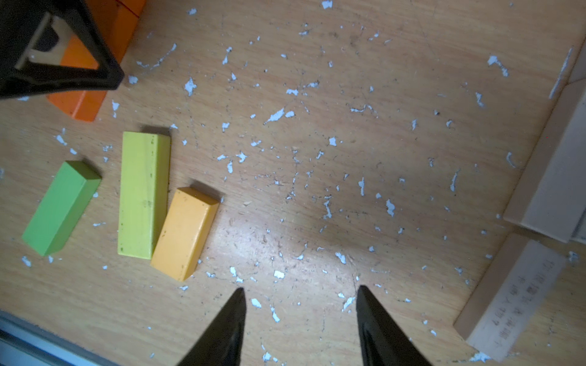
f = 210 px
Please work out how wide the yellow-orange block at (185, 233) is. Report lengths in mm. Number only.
32
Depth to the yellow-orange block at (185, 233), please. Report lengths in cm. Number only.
15.1
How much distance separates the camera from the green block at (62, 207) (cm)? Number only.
16.5
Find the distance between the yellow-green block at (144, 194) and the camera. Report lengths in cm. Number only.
15.4
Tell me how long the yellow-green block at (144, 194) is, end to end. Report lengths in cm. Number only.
8.9
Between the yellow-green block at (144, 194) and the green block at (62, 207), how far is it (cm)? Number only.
7.6
